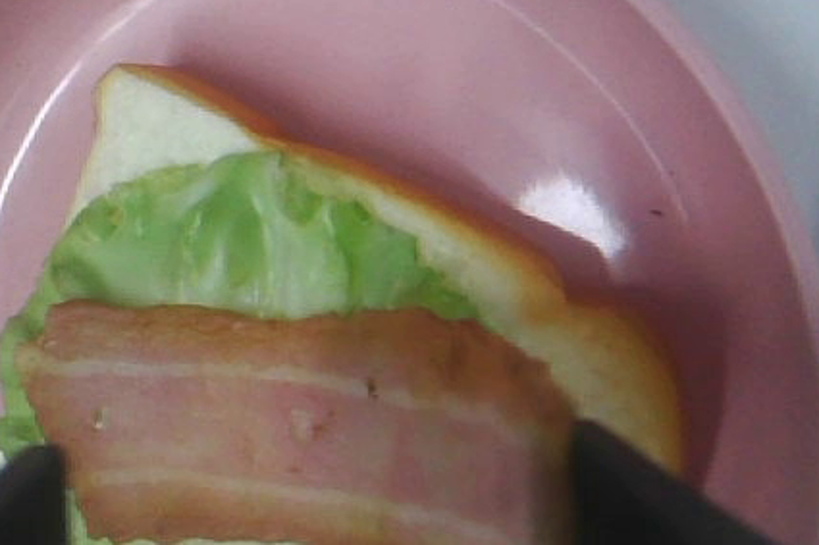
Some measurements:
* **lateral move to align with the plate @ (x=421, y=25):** 2.6 cm to the right
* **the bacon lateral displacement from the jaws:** 1.3 cm to the right
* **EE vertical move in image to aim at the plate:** Up
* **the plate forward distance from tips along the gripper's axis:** 8.3 cm
